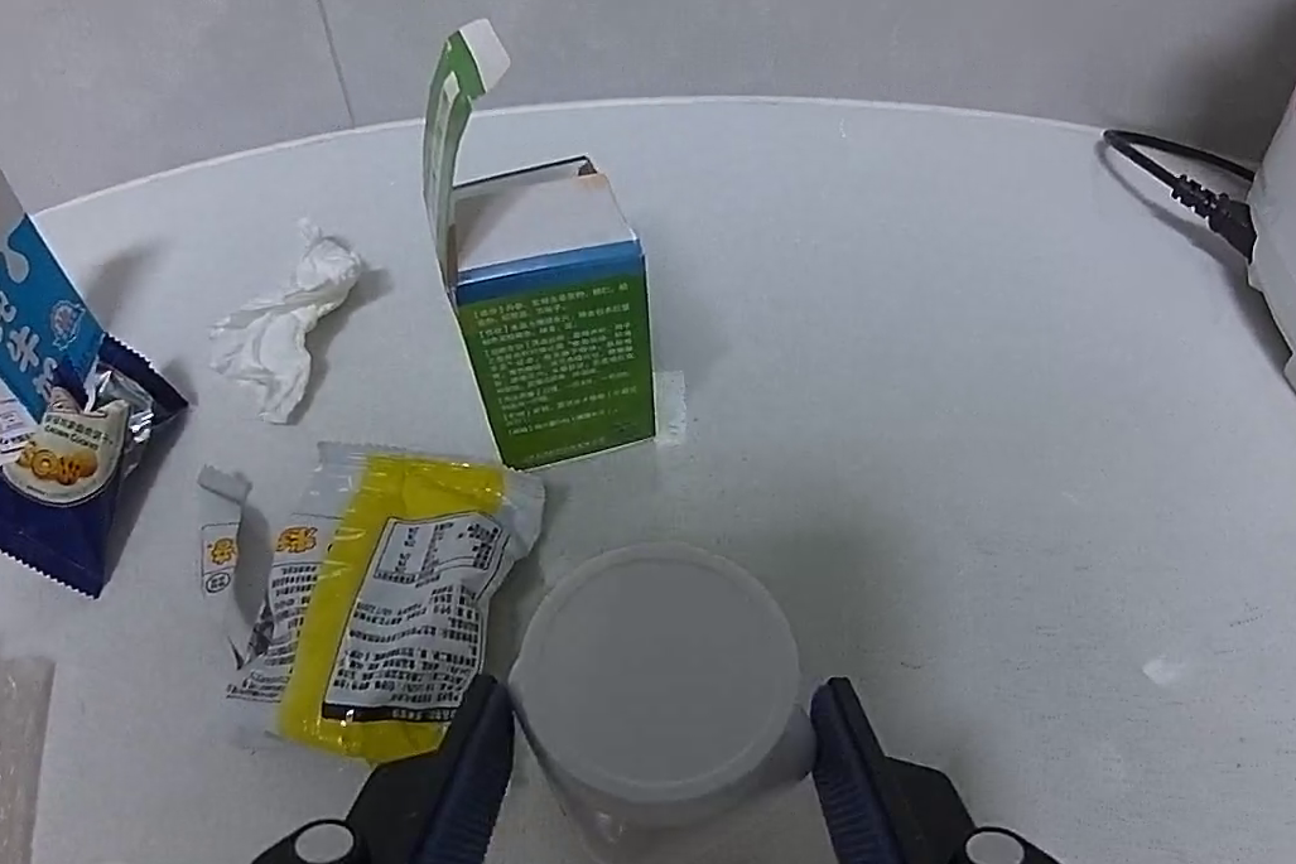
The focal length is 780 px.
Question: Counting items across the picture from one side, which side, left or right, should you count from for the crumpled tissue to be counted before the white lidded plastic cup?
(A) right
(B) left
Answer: (B) left

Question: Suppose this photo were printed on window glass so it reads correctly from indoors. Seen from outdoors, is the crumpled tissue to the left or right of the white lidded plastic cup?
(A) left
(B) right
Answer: (B) right

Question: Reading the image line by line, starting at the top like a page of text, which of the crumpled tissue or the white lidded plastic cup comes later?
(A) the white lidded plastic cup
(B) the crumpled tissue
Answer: (A) the white lidded plastic cup

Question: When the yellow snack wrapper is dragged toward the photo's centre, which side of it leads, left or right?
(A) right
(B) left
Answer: (A) right

